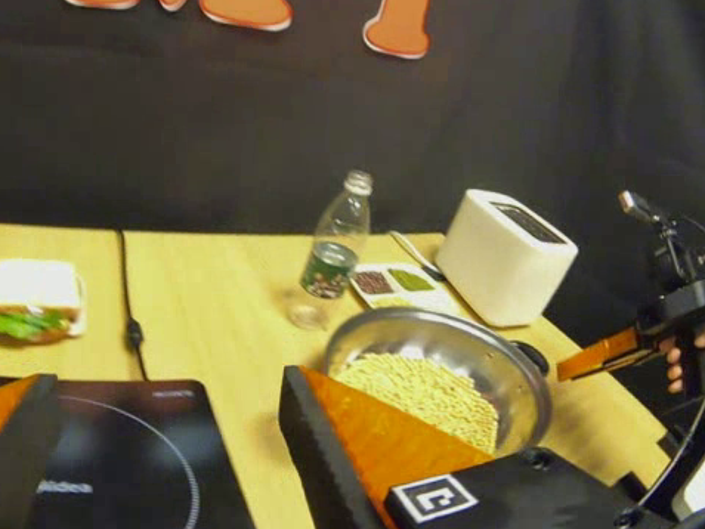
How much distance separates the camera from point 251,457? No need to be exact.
0.41 m
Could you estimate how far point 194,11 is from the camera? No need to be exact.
0.52 m
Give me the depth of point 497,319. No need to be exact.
0.76 m
